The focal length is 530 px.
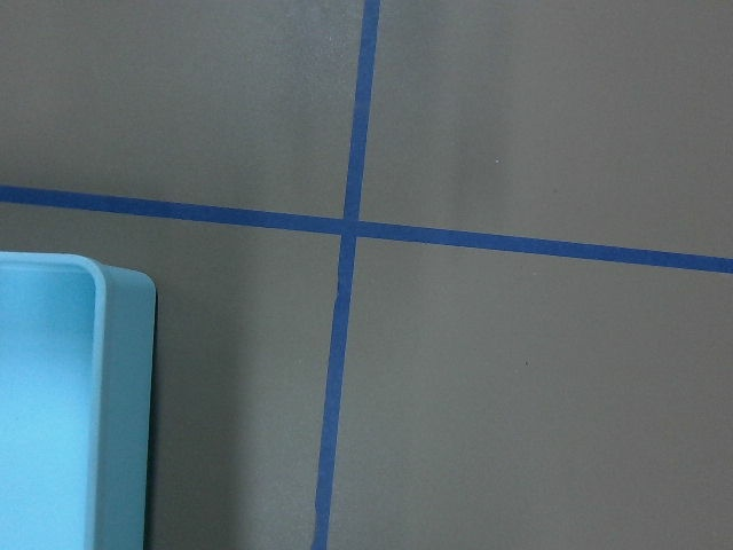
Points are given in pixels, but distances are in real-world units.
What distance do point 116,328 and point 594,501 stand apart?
0.326 m

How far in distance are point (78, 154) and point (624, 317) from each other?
375mm

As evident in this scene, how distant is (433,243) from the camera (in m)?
0.351

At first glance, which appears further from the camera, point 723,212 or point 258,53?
point 723,212

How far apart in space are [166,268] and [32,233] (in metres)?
0.085

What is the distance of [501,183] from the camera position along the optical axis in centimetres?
35.4

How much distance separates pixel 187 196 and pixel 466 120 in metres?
0.189

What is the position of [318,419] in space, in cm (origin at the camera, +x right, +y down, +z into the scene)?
(-3.1, 9.6, 34.7)

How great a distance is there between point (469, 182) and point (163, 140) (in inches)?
7.85

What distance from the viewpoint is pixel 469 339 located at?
0.354 meters

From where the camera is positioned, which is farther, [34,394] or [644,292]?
[644,292]

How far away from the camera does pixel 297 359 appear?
34.5 centimetres

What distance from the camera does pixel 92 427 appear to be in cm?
23.7

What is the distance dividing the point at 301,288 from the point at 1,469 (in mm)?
217

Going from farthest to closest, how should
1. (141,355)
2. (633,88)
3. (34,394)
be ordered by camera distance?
(633,88)
(34,394)
(141,355)

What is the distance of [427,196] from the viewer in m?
0.350

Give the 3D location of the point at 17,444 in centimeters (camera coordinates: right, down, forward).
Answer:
(-21.7, 10.6, 32.7)

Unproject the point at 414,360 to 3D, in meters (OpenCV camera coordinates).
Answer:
(0.031, 0.058, 0.351)

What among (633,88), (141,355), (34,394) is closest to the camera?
(141,355)

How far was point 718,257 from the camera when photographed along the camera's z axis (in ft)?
1.204

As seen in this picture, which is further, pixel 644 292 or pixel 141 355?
pixel 644 292

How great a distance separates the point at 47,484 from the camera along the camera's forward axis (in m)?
0.328

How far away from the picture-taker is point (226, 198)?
0.339m
